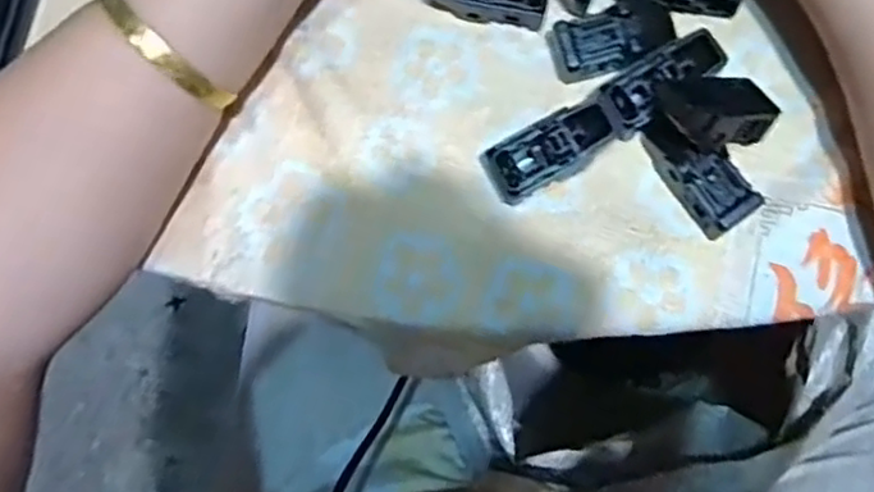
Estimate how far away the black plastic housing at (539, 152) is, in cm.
30.4
